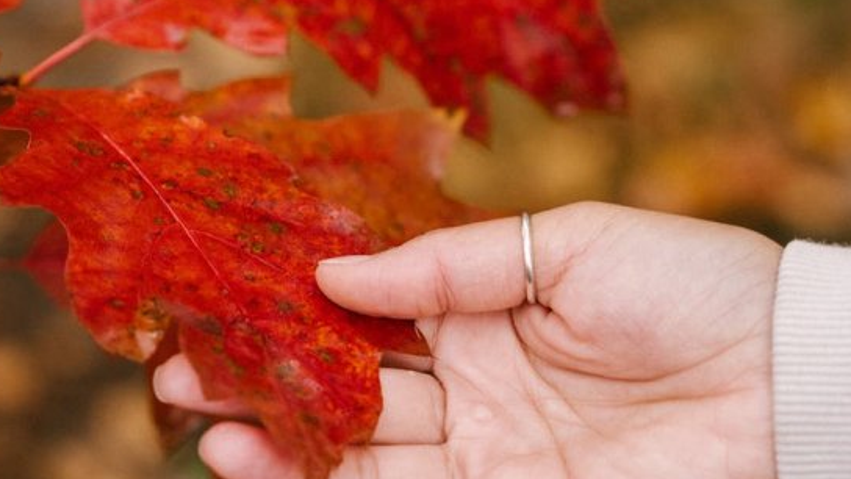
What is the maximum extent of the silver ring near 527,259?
0.022 m

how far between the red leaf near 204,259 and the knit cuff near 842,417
0.162 m

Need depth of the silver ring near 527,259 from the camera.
0.383 m

